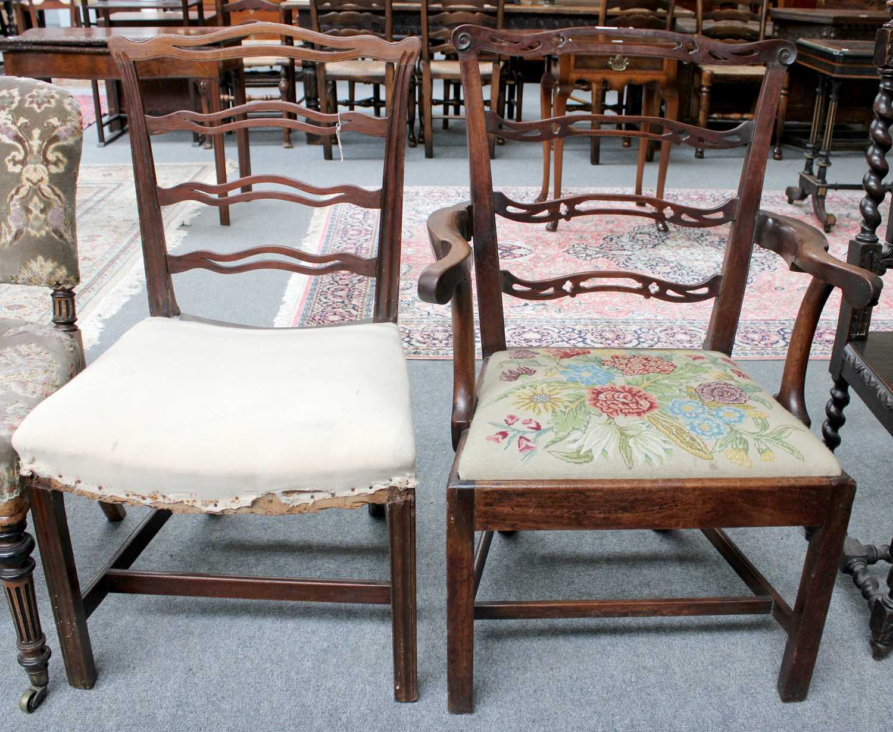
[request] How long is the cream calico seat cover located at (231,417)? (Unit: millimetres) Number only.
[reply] 499
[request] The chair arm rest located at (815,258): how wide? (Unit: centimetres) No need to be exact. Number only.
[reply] 5
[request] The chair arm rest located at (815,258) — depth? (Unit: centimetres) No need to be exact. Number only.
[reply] 177
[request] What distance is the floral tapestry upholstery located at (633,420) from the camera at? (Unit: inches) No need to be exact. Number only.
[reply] 67
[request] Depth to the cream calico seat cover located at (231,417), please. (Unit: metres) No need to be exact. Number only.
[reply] 1.66
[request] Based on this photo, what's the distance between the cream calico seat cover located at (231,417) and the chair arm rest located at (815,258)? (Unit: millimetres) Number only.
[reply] 809
